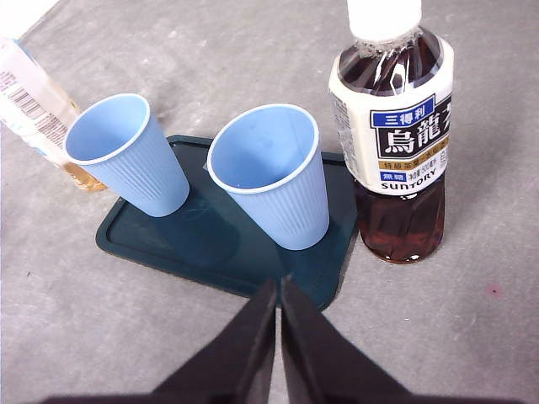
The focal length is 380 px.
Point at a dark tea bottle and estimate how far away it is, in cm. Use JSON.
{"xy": [392, 80], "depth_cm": 17.4}
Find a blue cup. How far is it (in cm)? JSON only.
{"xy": [145, 174], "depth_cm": 34.1}
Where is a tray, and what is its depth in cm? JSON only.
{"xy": [208, 243], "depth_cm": 36.4}
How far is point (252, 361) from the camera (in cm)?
7.7
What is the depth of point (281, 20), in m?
0.554
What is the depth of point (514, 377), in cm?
24.2
